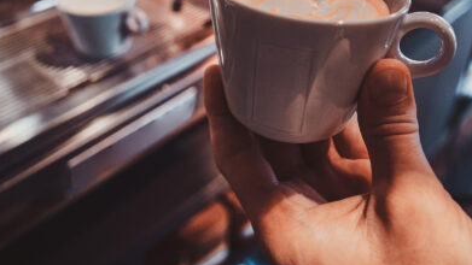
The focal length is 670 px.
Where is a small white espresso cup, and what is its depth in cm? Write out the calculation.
Position in the image: (308, 52)
Edges: (219, 57), (455, 40)
Size in the image = sqrt((455 - 219)**2 + (57 - 40)**2) = 237 px
True size ~ 12.4 cm
Depth = focal length * true size / size in the image = 670 * 12.4 / 237 = 35.1 cm
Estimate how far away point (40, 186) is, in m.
0.460
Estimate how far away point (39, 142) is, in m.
0.457
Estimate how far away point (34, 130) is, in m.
0.457
